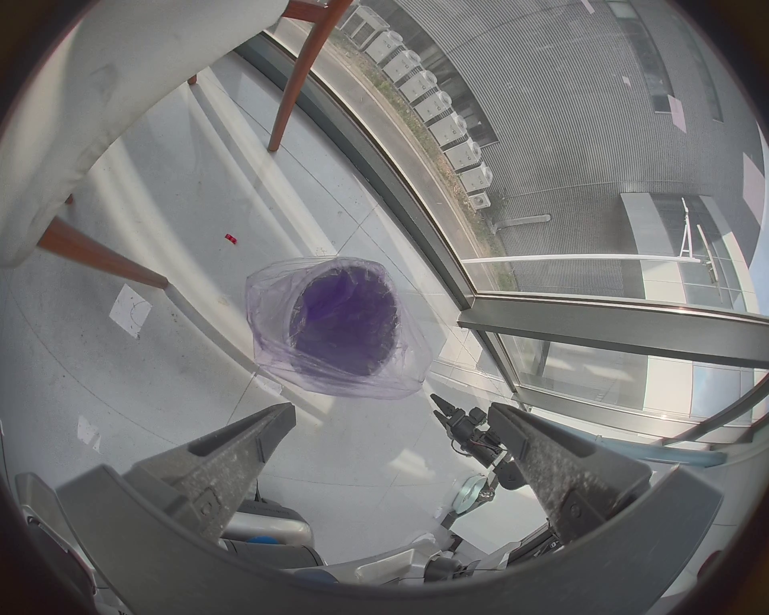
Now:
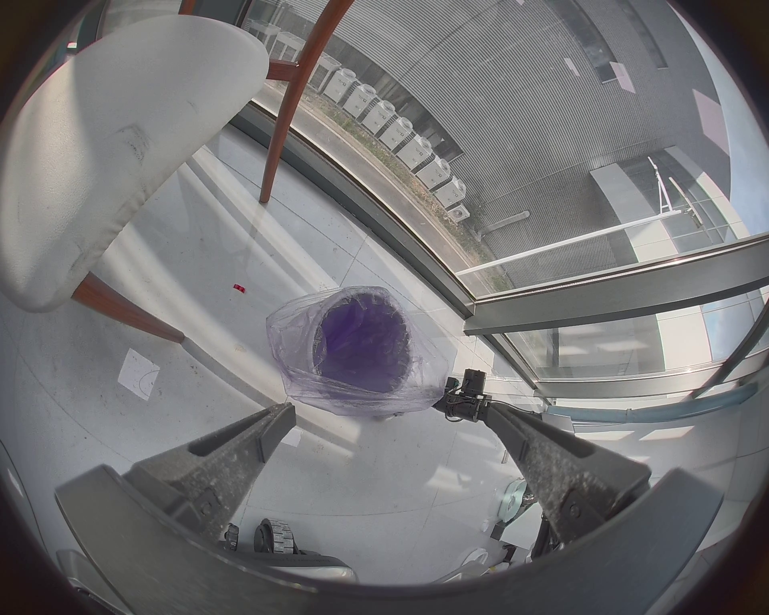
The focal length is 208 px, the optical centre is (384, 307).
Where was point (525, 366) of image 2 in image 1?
[510, 368]
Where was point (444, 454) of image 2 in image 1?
[413, 438]
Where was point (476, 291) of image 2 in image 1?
[479, 284]
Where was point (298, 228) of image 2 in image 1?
[306, 184]
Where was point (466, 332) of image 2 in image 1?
[460, 323]
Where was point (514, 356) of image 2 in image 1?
[501, 356]
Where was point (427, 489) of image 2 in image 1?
[389, 468]
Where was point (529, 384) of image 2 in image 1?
[510, 386]
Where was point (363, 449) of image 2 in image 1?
[333, 420]
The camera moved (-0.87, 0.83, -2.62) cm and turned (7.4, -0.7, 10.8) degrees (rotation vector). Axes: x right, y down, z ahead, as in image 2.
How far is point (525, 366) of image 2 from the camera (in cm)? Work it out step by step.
Match in image 1: (510, 368)
Lens distortion: too large to triangulate
Estimated depth ≈ 130.3 cm
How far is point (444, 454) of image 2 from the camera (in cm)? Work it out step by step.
Match in image 1: (413, 438)
Lens distortion: too large to triangulate
Estimated depth ≈ 79.0 cm
